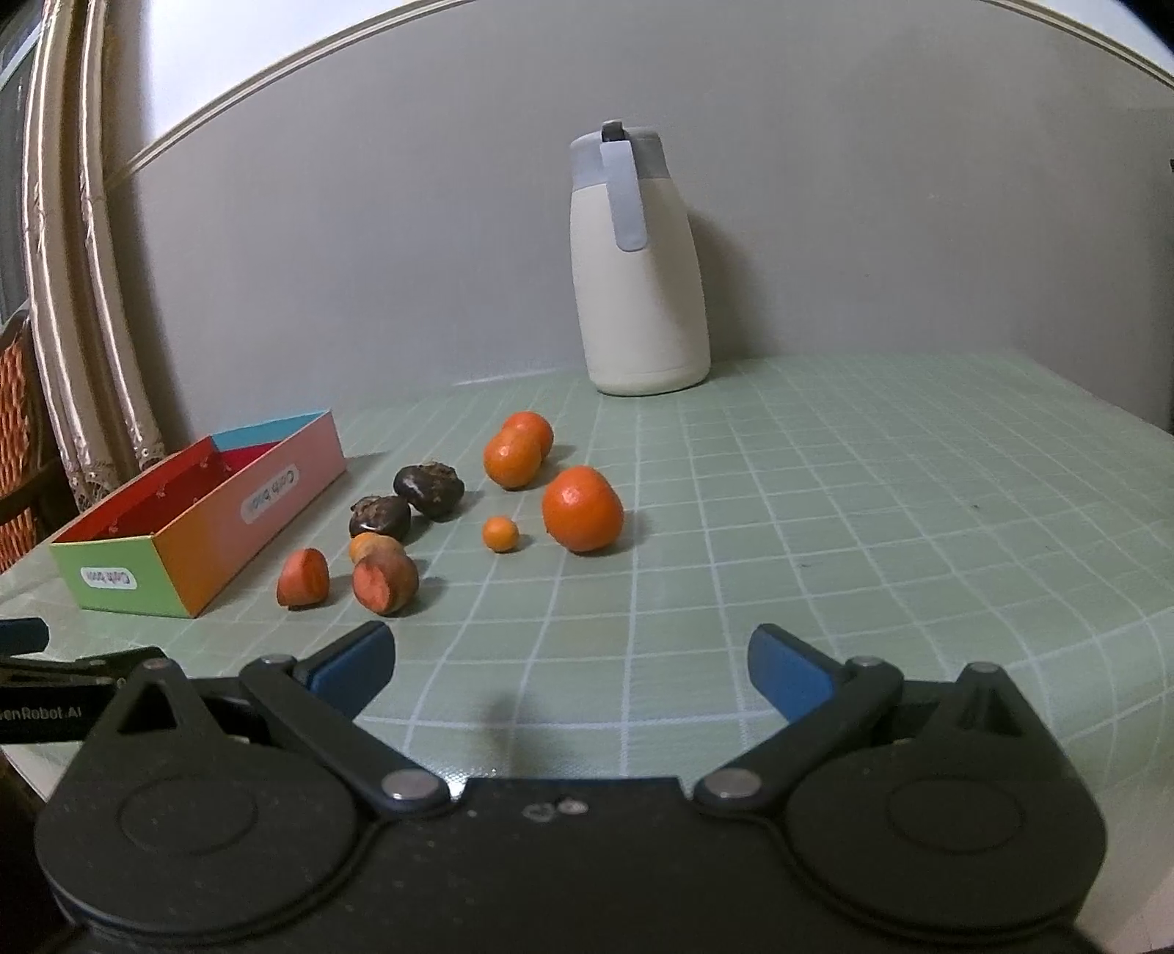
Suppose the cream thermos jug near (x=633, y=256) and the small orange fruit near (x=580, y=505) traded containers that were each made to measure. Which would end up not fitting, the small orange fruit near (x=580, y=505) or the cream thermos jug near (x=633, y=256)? the cream thermos jug
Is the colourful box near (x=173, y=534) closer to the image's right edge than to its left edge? no
